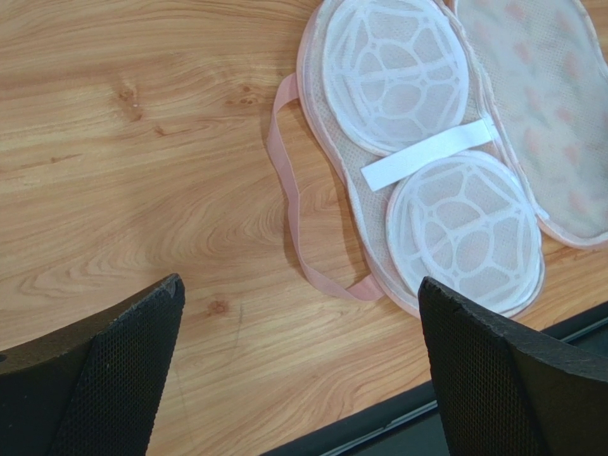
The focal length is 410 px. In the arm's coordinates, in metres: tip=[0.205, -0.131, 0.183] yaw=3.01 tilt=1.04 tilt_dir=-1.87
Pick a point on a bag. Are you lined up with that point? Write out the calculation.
Bag: pixel (475, 135)
Spot straight below the gripper: (237, 288)
Offset right in the picture ≈ 0.211 m
Offset up in the picture ≈ 0.143 m
Picture right, in the arm's axes = (cos(yaw), sin(yaw)) = (cos(3.01), sin(3.01)) = (-0.991, 0.131)
Picture up, in the arm's axes = (-sin(yaw), cos(yaw)) = (-0.131, -0.991)
Move = offset right × picture right + offset up × picture up = 0.211 × (-0.991, 0.131) + 0.143 × (-0.131, -0.991) = (-0.228, -0.114) m
Target = tip + move = (0.205, -0.131) + (-0.228, -0.114) = (-0.023, -0.245) m
Length of the move = √((-0.228)² + (-0.114)²) = 0.255 m
Lined up (within 0.02 m)? 0.255 ≥ 0.02, so no
